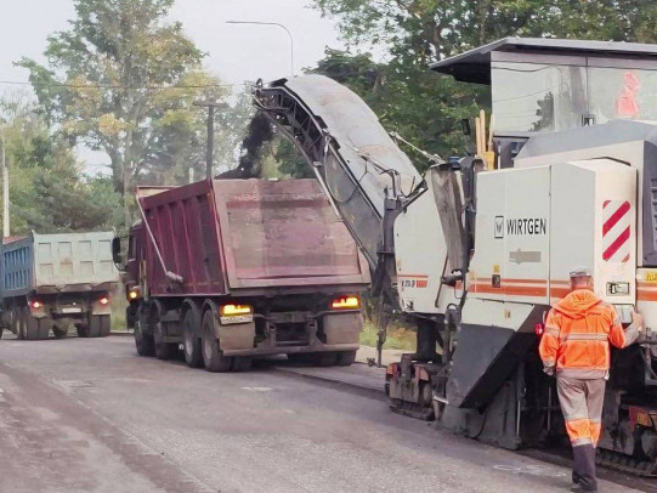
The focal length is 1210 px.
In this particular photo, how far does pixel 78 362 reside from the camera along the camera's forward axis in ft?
68.9

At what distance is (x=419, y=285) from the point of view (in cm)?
1252

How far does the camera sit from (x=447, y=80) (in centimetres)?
2741

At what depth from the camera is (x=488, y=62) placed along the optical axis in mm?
11842

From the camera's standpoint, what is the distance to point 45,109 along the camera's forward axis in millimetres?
69191

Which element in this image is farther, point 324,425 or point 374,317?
point 374,317

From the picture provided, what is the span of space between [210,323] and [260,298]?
33.7 inches

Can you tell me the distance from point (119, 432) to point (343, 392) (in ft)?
13.2

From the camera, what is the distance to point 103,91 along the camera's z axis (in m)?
63.9

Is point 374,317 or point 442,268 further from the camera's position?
point 374,317

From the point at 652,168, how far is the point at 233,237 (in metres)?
9.81

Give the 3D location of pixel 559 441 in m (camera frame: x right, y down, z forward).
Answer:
(2.10, 1.78, 11.01)

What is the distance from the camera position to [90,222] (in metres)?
49.7

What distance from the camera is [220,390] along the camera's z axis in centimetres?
1567

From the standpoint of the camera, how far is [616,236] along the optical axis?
9046 millimetres

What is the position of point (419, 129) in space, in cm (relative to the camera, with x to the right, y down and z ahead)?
(208, -268, 2763)

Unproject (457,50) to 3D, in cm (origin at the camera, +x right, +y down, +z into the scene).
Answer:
(303, -461, 2844)

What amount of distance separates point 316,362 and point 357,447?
28.6 ft

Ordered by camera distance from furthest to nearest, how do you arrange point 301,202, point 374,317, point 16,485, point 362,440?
point 374,317 → point 301,202 → point 362,440 → point 16,485

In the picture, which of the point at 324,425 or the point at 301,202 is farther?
the point at 301,202

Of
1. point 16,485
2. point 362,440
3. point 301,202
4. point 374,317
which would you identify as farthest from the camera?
point 374,317

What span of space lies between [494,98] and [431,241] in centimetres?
161

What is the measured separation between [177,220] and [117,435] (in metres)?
8.58
